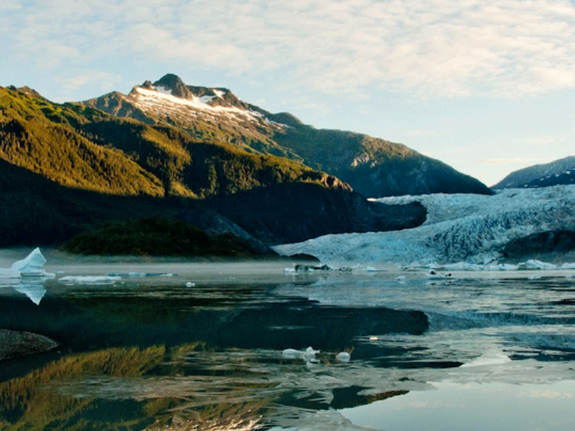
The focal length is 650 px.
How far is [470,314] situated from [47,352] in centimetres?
1783

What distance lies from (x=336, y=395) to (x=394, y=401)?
1190 mm

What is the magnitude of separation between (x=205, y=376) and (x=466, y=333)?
1056 centimetres

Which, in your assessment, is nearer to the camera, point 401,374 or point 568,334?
point 401,374

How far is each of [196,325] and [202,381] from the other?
36.7ft

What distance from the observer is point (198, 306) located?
34385mm

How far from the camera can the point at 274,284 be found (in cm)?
5798

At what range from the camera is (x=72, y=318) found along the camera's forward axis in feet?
96.0

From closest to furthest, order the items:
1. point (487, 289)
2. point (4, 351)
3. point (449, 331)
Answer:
1. point (4, 351)
2. point (449, 331)
3. point (487, 289)

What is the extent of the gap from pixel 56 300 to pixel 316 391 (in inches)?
1191

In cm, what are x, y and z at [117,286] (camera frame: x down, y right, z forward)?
(648, -1542, 5841)

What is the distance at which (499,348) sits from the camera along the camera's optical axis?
62.8ft

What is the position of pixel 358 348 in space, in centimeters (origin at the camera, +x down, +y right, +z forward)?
(395, 209, 1965)

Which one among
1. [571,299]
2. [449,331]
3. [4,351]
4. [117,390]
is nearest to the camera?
[117,390]

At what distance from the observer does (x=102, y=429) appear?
445 inches

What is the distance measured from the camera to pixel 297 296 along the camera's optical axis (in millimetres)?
41476

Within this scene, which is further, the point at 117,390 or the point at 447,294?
the point at 447,294

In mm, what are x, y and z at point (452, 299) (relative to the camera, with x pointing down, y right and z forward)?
(4658, 9138, 37004)

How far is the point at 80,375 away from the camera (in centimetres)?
1568

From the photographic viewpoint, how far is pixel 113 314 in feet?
102

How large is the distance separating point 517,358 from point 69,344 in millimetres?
13528

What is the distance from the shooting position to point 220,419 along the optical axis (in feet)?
38.8

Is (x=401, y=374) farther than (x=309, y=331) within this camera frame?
No
